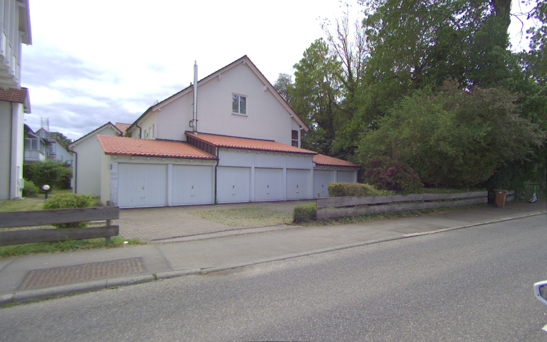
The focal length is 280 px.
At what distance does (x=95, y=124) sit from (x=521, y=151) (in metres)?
28.8

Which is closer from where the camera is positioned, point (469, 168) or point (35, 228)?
point (35, 228)

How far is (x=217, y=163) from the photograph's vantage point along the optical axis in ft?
53.5

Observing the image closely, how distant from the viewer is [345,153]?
28.1 metres

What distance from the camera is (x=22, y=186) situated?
2245 cm

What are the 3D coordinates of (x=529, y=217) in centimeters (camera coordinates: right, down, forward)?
(954, 159, 1054)

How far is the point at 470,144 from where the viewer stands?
13.6 meters

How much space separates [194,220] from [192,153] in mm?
6256

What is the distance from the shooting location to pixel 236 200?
16414mm

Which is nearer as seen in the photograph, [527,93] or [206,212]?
[206,212]

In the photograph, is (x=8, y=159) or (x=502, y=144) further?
(x=8, y=159)

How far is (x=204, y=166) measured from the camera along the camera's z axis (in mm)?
15844

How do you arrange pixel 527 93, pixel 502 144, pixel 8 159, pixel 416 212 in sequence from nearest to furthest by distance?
pixel 416 212 < pixel 502 144 < pixel 527 93 < pixel 8 159

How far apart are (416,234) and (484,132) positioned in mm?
8446

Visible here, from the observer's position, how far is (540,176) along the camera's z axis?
20.1 meters

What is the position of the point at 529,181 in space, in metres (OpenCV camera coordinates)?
(17.55, 0.53, 19.37)

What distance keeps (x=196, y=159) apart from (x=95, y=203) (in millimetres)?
9594

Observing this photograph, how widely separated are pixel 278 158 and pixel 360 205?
30.8 feet

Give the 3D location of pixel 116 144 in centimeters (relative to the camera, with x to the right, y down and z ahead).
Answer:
(-778, -133, 1373)

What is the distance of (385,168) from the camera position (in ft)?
36.2

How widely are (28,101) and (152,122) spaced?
11.7 metres

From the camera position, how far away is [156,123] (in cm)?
1886

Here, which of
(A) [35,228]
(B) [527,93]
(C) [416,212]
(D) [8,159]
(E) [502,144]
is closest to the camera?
(A) [35,228]
